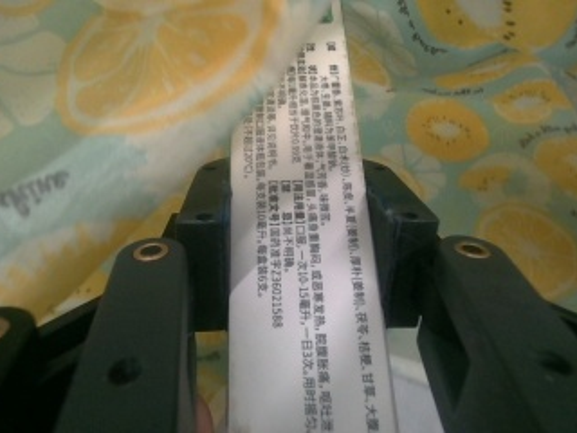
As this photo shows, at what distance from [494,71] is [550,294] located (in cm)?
15.1

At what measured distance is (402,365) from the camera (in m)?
0.172

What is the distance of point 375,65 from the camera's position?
265mm

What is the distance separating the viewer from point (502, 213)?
8.29 inches

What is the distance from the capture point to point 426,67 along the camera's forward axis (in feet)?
0.882

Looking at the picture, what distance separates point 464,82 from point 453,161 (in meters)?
0.068

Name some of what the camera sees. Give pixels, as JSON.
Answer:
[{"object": "slim printed carton", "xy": [312, 262]}]

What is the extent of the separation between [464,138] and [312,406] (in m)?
0.213

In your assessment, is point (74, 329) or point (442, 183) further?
point (442, 183)

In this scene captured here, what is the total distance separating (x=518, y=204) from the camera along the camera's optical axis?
21.4 cm

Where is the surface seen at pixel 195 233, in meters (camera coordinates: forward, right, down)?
(0.069, -0.017, 0.003)

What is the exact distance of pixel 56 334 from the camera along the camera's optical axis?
0.060 metres

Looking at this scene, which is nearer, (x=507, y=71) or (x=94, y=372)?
(x=94, y=372)

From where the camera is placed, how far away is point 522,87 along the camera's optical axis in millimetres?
254

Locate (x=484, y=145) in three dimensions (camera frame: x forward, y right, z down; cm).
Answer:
(23.2, 11.3, -4.1)

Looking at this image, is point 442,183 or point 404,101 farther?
point 404,101

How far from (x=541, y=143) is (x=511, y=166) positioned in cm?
2.8

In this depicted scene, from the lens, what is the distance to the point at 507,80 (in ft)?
0.844
